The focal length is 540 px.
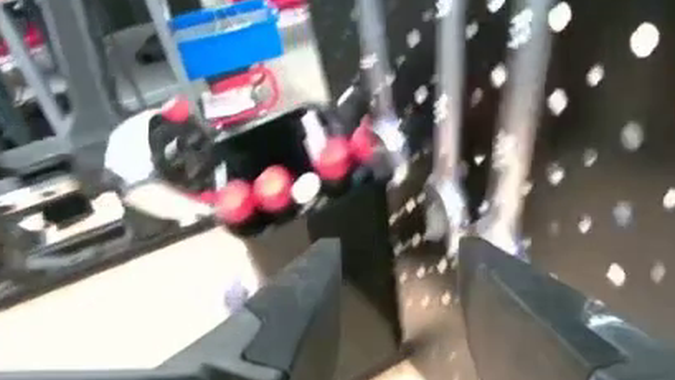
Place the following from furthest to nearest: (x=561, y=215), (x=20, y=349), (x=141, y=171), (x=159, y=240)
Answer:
(x=159, y=240) > (x=20, y=349) > (x=141, y=171) > (x=561, y=215)

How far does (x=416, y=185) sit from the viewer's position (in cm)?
25.9

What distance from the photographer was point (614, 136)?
0.13m

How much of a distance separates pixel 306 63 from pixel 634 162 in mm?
3034

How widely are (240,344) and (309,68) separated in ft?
10.02

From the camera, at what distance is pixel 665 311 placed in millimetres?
137

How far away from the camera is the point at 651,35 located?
11.2 cm

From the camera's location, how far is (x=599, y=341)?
0.210 ft

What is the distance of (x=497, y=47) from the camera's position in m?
0.16

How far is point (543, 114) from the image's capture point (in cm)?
15.3

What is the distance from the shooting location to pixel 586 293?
0.16 meters

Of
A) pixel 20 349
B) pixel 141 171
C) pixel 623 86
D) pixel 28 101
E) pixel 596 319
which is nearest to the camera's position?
pixel 596 319

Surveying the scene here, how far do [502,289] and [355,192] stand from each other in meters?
0.16

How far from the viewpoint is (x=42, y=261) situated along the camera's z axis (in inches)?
24.58

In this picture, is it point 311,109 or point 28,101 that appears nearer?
point 311,109

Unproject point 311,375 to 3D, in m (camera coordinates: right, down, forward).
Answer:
(-0.003, 0.024, 0.071)

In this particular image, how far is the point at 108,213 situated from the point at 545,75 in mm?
655

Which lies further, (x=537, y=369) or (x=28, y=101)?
(x=28, y=101)

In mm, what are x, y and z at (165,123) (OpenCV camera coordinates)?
(-65, -25, 201)

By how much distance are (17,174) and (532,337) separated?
288 millimetres

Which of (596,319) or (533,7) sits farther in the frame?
(533,7)

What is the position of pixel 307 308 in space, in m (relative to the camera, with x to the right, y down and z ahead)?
(-0.004, 0.016, 0.072)
